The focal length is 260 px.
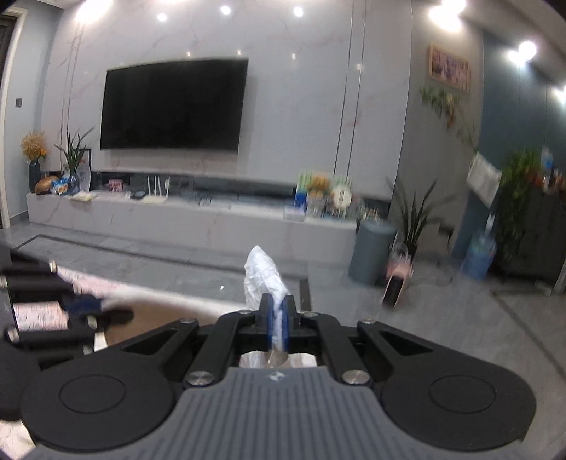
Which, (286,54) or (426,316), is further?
(286,54)

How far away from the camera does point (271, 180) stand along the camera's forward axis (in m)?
1.869

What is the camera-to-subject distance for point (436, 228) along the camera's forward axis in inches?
76.27

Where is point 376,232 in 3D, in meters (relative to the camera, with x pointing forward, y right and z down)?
(1.477, 0.553, -0.042)

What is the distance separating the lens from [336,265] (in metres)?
1.798

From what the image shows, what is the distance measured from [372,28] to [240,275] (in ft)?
6.557

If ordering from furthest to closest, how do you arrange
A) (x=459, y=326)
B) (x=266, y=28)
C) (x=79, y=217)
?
(x=79, y=217)
(x=266, y=28)
(x=459, y=326)

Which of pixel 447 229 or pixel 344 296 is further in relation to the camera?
pixel 447 229

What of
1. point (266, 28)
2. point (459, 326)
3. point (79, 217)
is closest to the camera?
point (459, 326)

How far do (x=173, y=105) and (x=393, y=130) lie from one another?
5.166 ft

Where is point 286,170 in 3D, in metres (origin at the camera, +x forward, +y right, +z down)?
(1.837, 0.039, -0.487)

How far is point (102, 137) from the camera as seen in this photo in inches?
65.44

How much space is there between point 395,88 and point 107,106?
7.190 feet

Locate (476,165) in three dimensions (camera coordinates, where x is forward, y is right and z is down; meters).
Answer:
(1.652, 1.574, -0.593)

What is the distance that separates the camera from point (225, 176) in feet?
6.132

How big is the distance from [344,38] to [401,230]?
1.512 m

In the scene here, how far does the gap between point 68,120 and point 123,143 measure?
2.733 feet

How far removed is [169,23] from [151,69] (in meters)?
0.451

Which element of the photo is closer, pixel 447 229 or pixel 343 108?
pixel 343 108

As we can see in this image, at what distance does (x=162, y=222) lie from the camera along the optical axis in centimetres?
173.8

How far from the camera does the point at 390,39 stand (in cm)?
142.4

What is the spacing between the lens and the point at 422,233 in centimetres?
196.2

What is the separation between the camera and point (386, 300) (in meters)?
1.397
